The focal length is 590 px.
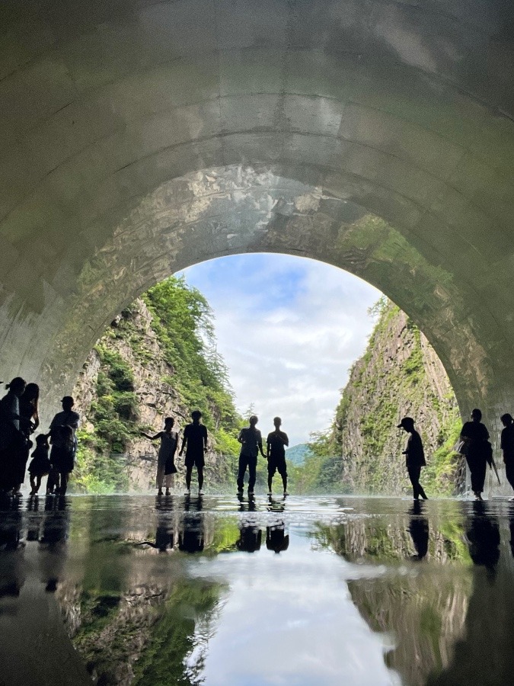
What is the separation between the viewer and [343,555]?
3.02 m

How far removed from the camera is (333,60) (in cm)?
756

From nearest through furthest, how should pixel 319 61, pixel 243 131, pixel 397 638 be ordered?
pixel 397 638 → pixel 319 61 → pixel 243 131

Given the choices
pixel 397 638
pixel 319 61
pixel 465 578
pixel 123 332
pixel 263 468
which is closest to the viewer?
pixel 397 638

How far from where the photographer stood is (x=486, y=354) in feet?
40.3

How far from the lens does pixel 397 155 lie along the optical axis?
912cm

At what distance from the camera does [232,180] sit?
35.5 feet

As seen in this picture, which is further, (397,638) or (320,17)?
(320,17)

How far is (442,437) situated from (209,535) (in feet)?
76.2

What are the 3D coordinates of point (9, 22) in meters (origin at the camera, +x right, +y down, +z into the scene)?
(-2.57, -3.32, 6.12)

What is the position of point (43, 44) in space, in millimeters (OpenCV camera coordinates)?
(-2388, -3327, 6578)

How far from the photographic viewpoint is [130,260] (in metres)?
12.2

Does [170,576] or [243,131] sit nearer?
[170,576]

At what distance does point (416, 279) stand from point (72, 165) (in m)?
7.43

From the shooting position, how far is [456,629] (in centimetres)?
156

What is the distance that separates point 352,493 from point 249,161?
61.6 feet

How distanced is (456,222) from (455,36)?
147 inches

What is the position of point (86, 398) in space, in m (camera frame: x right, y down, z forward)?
(-6.91, 2.24, 23.89)

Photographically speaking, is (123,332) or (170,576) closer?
(170,576)

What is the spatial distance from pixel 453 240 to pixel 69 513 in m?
7.82

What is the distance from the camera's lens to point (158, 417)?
1115 inches

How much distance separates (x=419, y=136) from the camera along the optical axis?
8492 millimetres

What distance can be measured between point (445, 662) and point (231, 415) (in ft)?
134
